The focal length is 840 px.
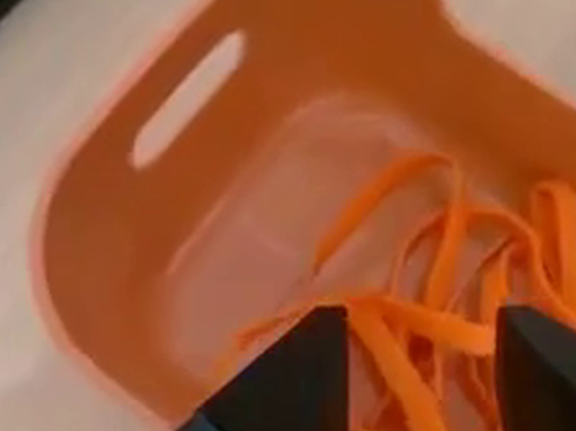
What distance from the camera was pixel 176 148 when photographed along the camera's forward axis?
0.170 meters

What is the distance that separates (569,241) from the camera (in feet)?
0.594

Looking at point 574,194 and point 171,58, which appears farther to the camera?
point 574,194

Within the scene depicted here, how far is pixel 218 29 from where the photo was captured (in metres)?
0.156

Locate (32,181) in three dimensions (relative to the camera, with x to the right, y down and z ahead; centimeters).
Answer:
(-6.0, -0.8, 20.2)

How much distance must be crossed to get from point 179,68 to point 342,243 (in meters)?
0.061

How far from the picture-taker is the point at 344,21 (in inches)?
7.02

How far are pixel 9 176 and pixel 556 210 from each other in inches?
5.00

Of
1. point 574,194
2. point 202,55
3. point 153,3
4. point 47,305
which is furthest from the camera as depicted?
point 153,3

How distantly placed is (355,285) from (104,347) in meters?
0.063

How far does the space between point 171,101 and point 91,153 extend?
27mm

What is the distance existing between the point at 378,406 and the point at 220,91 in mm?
75

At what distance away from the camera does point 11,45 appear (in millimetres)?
212

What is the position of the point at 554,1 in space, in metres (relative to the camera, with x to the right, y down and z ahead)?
(0.072, -0.058, 0.222)

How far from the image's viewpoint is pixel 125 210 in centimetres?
16.2

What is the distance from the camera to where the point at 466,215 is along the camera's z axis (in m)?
0.190

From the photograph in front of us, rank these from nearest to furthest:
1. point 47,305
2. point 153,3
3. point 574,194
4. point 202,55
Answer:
point 47,305 → point 202,55 → point 574,194 → point 153,3

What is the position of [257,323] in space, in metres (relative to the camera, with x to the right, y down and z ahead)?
(-0.006, 0.024, 0.187)

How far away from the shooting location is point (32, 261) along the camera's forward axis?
13.5cm

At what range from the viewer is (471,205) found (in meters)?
0.192

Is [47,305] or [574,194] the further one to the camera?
[574,194]
